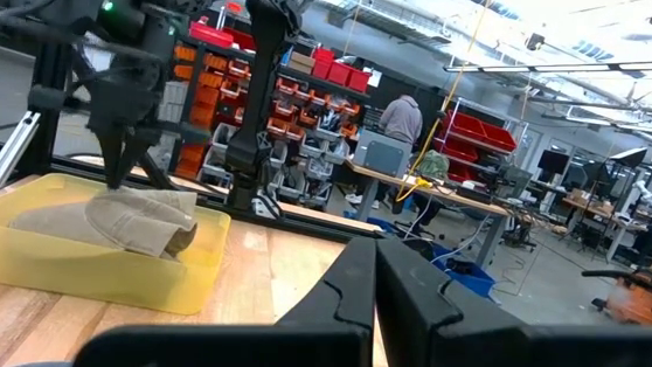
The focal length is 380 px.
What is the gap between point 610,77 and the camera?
4.215 m

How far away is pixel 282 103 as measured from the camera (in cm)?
213.5

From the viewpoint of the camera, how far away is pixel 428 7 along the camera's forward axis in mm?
4013

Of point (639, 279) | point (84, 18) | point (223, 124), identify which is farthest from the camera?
point (639, 279)

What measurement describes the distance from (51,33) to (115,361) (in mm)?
425

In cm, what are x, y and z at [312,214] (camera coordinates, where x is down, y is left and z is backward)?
(7.2, 3.1, -88.1)

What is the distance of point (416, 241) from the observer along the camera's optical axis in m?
0.841

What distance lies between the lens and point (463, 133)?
3.561 meters

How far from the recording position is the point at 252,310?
0.477 m

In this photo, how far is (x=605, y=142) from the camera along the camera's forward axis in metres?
4.529

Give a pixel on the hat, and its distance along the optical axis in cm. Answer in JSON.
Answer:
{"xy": [136, 222], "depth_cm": 43.5}

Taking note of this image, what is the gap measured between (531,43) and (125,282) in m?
4.804

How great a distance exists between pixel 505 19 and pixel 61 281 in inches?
182.14

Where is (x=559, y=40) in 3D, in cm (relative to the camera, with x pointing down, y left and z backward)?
(-159.8, -260.1, -408.9)

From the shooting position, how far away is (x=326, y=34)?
4.147m

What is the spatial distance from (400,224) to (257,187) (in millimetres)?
2472

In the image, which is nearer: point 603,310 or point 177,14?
point 177,14

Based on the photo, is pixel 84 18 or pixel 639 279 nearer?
pixel 84 18
